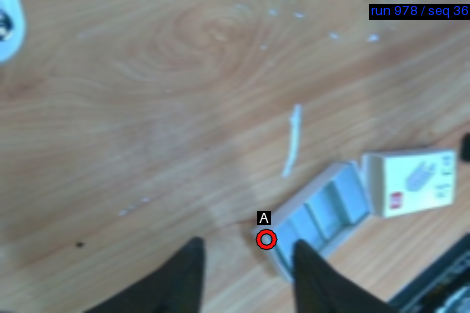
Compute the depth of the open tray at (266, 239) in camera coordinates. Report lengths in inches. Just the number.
7.1

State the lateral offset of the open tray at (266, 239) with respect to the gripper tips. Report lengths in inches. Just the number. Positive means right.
0.3

